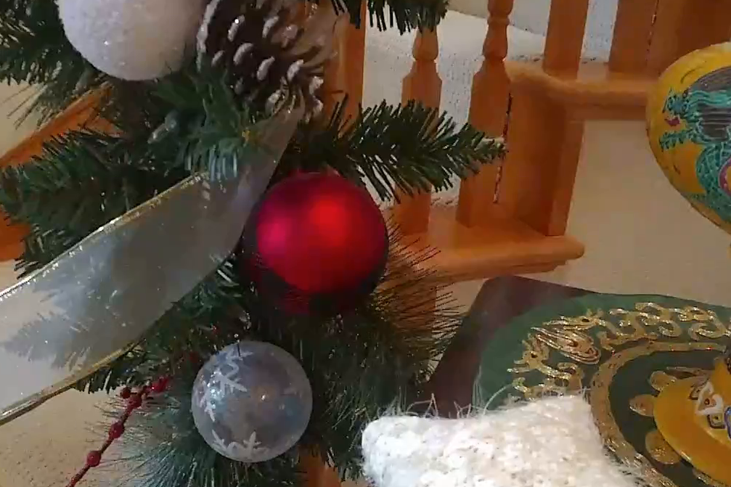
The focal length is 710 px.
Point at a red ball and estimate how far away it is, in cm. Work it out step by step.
Position in the image: (316, 245)
Edge pixels: (245, 235), (388, 250)
Span in pixels = √((388 − 245)² + (250 − 235)²) = 144 px
True span ≈ 7.6 cm
Depth = focal length × true span ÷ span in pixels = 710 × 7.6 ÷ 144 = 37.5 cm
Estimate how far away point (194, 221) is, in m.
0.35
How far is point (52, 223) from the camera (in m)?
0.38
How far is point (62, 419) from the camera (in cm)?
132.1
